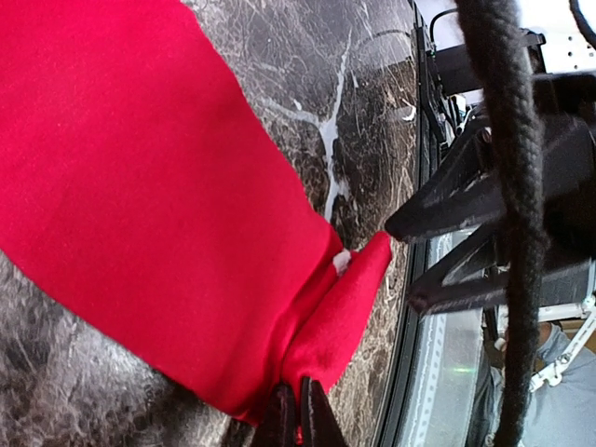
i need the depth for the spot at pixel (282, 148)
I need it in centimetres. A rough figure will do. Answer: 12 centimeters
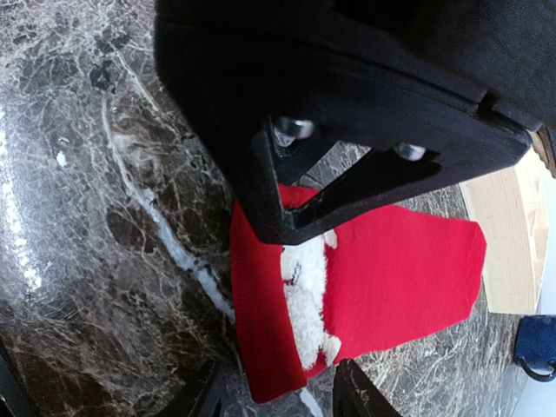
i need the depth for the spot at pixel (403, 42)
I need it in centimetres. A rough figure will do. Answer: 3 centimeters
